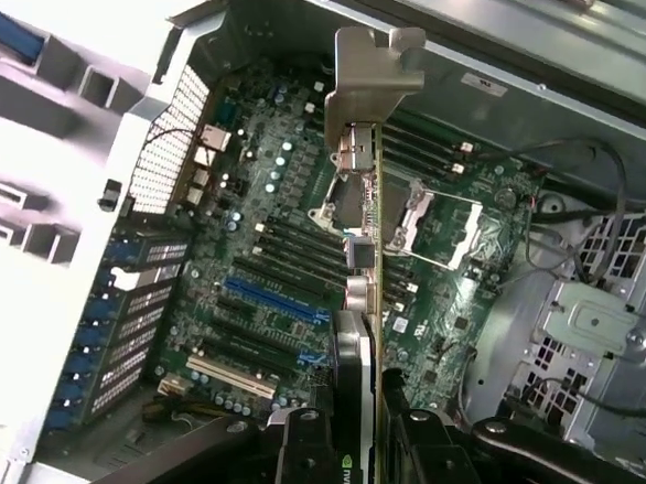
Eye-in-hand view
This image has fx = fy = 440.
Less than 10 inches between the lens and the green motherboard at pixel (256, 205)? Yes or no?
Answer: no
Less than 30 inches between the lens and the square processor socket at pixel (426, 221)? Yes or no?
Answer: yes
Less than 5 inches between the lens and the surface at (116, 244)? Yes or no?
Answer: no
Less than 10 inches between the lens and the surface at (396, 291)? Yes or no?
Answer: no
Less than 3.1 inches between the lens and the gpu at pixel (354, 354)? Yes or no?
Answer: no
Less than 6.7 inches between the lens and the surface at (160, 436)? Yes or no?
Answer: no
the surface at (366, 3) vs the surface at (587, 474), which is further away
Answer: the surface at (366, 3)
Depth to the surface at (0, 366), please.
Answer: about 17.1 inches
